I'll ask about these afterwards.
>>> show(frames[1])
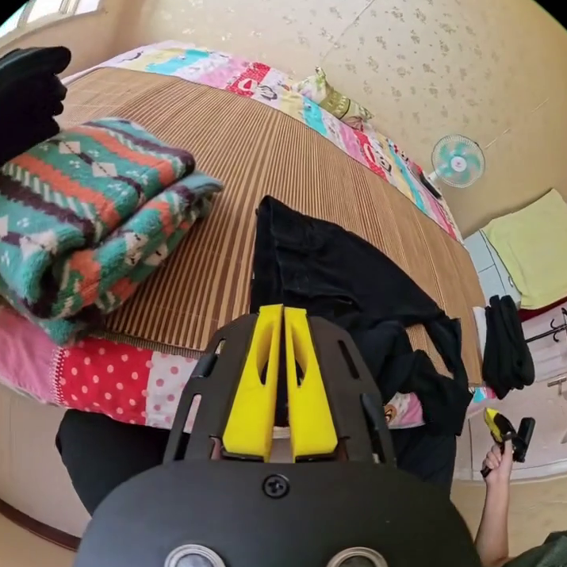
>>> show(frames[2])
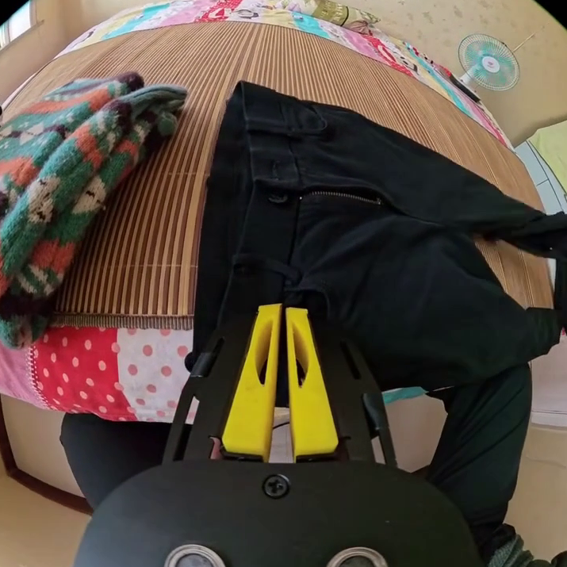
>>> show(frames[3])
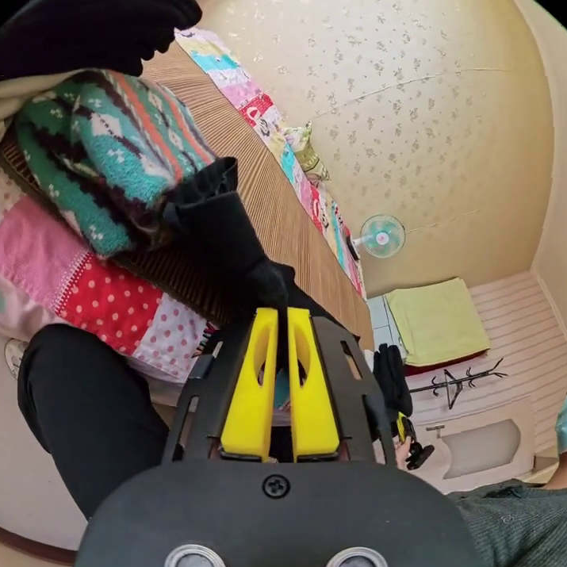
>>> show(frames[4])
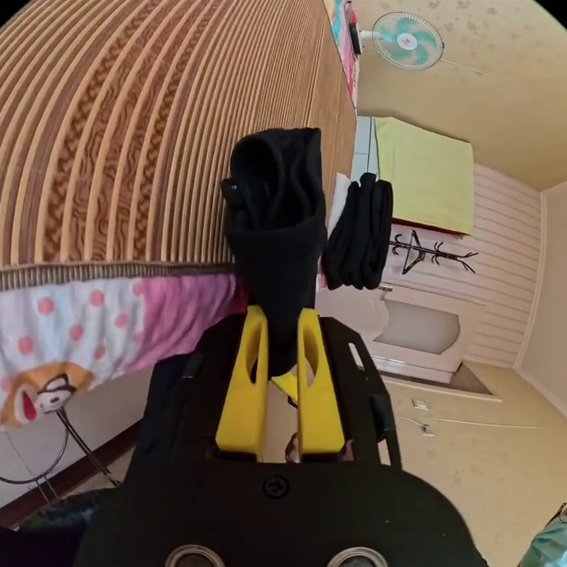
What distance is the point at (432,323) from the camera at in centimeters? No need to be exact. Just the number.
245
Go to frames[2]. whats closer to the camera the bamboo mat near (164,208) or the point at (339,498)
point at (339,498)
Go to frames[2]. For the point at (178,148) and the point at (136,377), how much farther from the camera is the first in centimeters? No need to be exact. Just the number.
8
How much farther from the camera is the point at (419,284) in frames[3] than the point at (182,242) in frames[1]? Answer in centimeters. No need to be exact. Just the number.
269
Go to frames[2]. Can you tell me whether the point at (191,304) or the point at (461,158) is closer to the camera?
point at (191,304)
